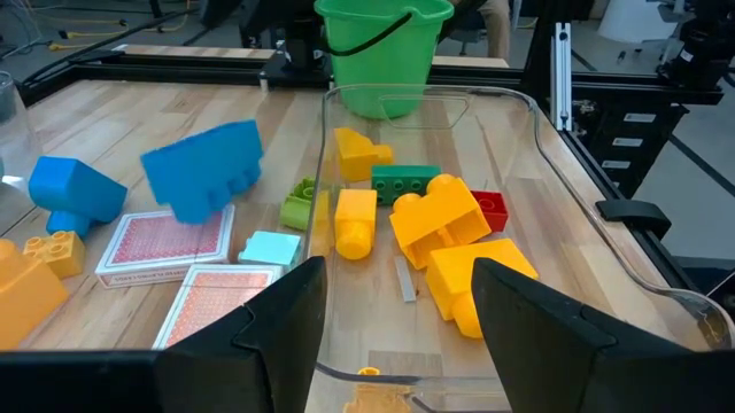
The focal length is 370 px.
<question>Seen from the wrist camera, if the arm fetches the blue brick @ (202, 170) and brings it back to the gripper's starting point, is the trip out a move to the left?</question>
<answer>yes</answer>
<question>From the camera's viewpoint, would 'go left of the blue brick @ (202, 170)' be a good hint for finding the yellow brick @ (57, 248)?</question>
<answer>yes</answer>
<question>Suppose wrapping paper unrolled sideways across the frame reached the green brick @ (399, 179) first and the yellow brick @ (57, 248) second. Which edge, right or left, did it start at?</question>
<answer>right</answer>
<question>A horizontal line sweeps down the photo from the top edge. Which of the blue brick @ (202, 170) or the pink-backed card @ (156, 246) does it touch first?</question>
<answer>the blue brick</answer>
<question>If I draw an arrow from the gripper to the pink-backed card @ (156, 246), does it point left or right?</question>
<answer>left</answer>
